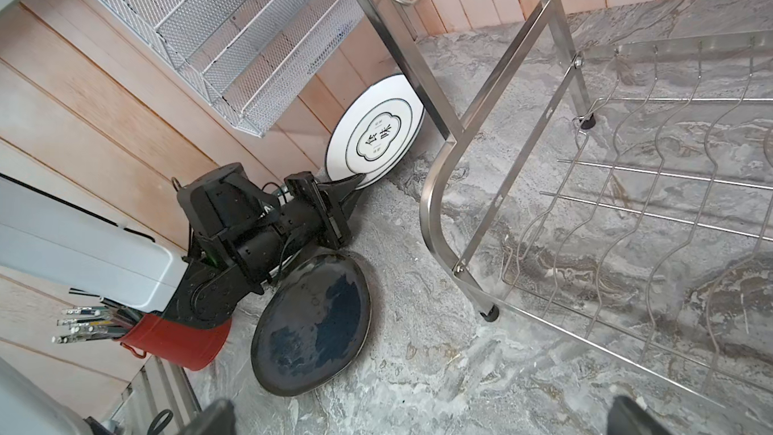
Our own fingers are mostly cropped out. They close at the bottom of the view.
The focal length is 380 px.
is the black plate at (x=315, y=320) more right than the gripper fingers no
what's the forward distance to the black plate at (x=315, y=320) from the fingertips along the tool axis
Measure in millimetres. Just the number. 296
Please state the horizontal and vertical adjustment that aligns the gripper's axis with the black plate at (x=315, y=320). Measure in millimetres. left: 123, down: 244
